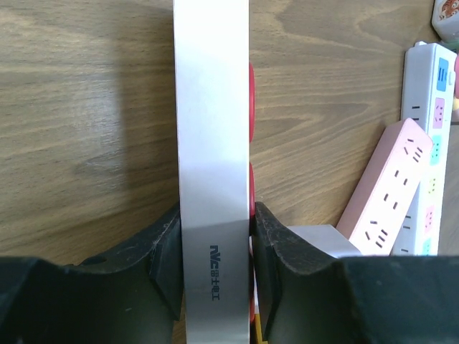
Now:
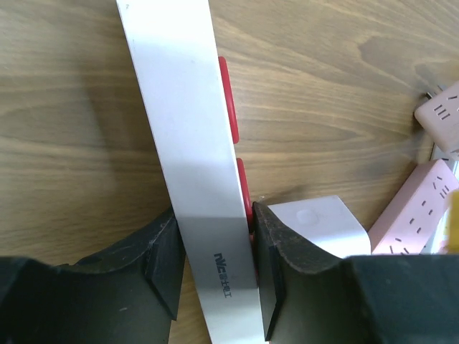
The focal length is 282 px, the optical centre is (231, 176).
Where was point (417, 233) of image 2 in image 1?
[394, 209]
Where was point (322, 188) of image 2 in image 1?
[270, 189]
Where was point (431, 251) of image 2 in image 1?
[417, 218]
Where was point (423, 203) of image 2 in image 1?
[396, 173]
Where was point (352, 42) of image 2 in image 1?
[268, 11]
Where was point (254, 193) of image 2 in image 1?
hidden
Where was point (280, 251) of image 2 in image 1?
on the gripper
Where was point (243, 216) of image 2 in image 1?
moved
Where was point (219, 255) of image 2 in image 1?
moved
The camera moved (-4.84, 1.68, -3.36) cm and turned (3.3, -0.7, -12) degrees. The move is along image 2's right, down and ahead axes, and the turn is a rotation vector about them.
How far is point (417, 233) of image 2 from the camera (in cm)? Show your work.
Same point in image 1: (394, 209)
Lens distortion: small
Corrected for the turn = (394, 209) rotated by (-3.3, 0.7, 12) degrees = (388, 260)
Disparity in x = 388 - 417 = -29 px
Pixels from centre = 388 - 231 = 157 px
Depth = (focal length * move right - pixels from centre * move ahead) / disparity = (282 * (-4.84) - 157 * (-3.36)) / (-29) = (-1364.88 - (-527.52)) / (-29) = -837.36 / (-29) = 28.9 cm
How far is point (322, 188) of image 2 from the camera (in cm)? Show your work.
Same point in image 1: (270, 189)
Lens distortion: small
Corrected for the turn = (270, 189) rotated by (-3.3, 0.7, 12) degrees = (268, 214)
Disparity in x = 268 - 322 = -54 px
Pixels from centre = 268 - 231 = 37 px
Depth = (focal length * move right - pixels from centre * move ahead) / disparity = (282 * (-4.84) - 37 * (-3.36)) / (-54) = (-1364.88 - (-124.32)) / (-54) = -1240.56 / (-54) = 23.0 cm
